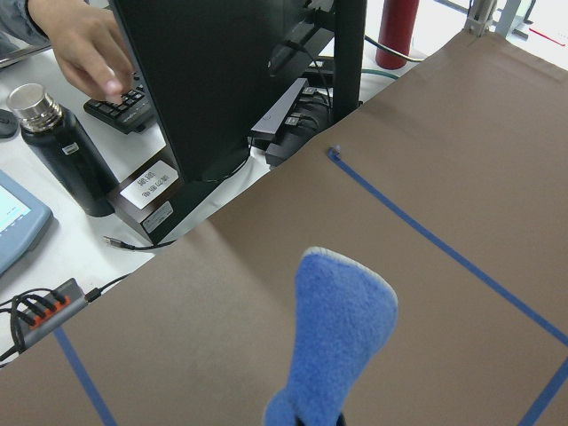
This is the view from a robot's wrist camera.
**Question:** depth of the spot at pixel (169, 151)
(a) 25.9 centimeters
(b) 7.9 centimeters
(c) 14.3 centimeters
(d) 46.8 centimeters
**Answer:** (d) 46.8 centimeters

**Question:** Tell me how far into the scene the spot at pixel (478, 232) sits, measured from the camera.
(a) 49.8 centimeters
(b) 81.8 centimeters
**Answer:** (a) 49.8 centimeters

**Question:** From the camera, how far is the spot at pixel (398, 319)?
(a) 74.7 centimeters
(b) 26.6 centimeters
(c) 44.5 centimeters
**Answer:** (c) 44.5 centimeters

